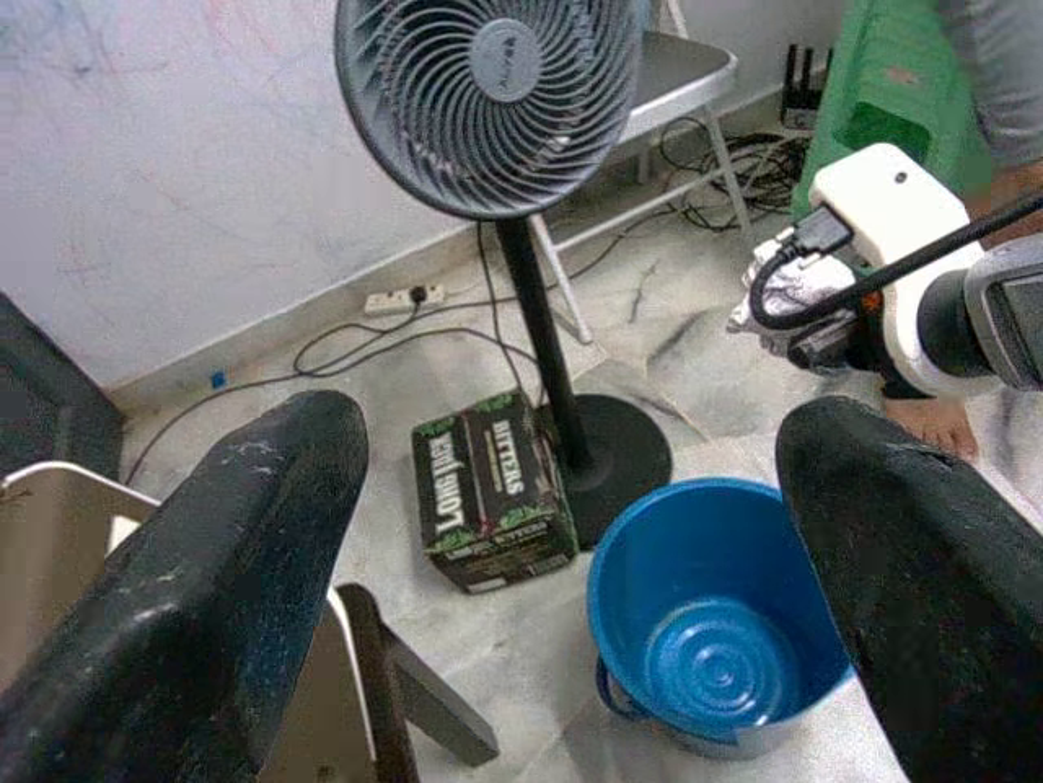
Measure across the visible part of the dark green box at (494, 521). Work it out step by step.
Physical span: about 25.8 cm
Edge pixels: (460, 411), (513, 581)
Span in pixels = sqrt((513 - 460)^2 + (581 - 411)^2) = 178 px
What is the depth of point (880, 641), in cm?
7.6
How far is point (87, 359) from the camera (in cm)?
128.9
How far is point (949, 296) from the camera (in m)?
0.279
